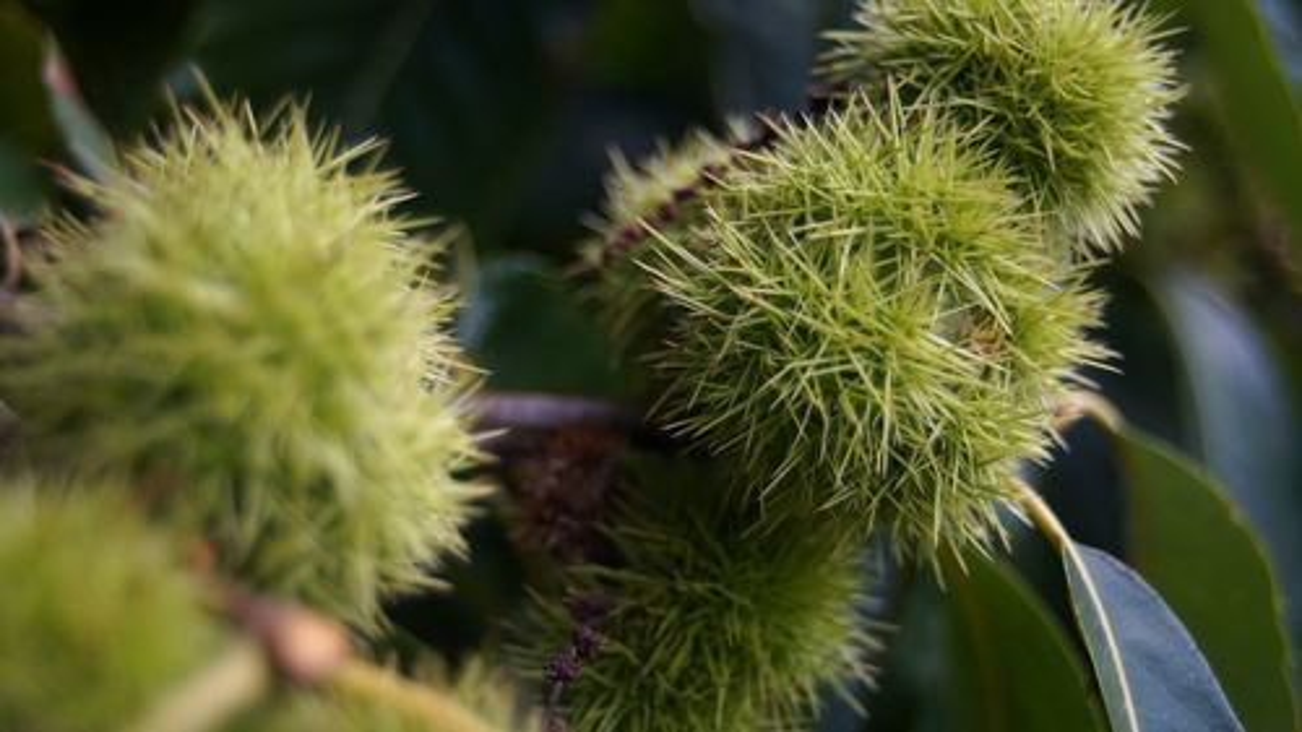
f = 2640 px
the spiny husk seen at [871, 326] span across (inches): 1.7
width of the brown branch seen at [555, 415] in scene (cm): 0.4
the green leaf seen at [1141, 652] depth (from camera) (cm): 29.6
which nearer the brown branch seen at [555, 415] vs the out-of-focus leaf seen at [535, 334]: brown branch
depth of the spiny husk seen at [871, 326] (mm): 269
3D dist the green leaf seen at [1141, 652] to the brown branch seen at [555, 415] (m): 0.073
